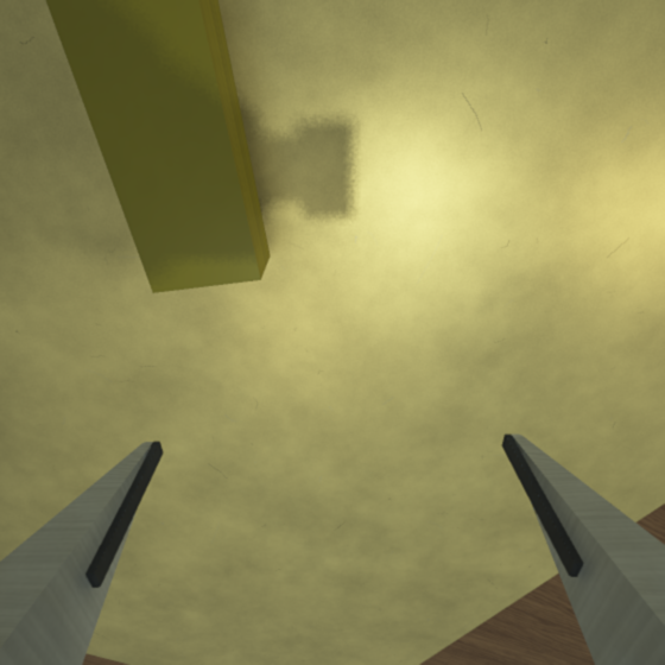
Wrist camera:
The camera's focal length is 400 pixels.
- Please give distance of the surface at x=211, y=202 from the surface at x=246, y=240. I need it in mm. Answer in a sentence.
- The distance from the surface at x=211, y=202 to the surface at x=246, y=240 is 23 mm.
- Is it the surface at x=81, y=276 or the block at x=169, y=134 that's farther from the camera? Answer in a sentence.
- Between the surface at x=81, y=276 and the block at x=169, y=134, the one lying at greater depth is the surface at x=81, y=276.
- Let me know the depth of the surface at x=518, y=182. I need it in mm. Answer in a sentence.
- The distance between the camera and the surface at x=518, y=182 comes out to 219 mm.
- Give me the depth of the surface at x=211, y=202. I need it in mm. Answer in a sentence.
- Measured from the camera, the surface at x=211, y=202 is 185 mm away.
- I wonder if the surface at x=173, y=73 is further away from the camera than the surface at x=407, y=183. Reply YES or NO.
- NO.
